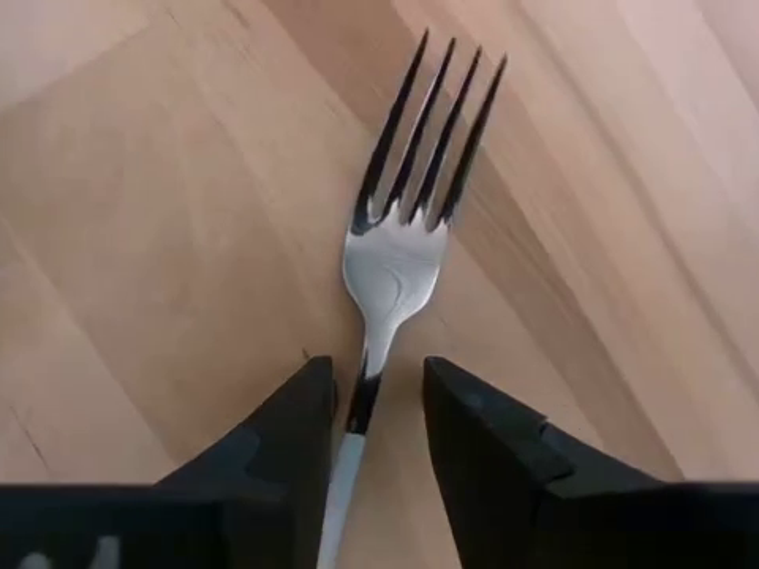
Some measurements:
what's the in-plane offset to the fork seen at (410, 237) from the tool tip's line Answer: The alignment correction needed for the fork seen at (410, 237) in the end effector's frame is 7 mm to the right and 26 mm up.
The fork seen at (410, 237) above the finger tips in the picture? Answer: Yes.
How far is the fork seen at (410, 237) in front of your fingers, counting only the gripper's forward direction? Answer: Depth-wise, along the approach, the fork seen at (410, 237) lies in front of the fingers by 15 mm.
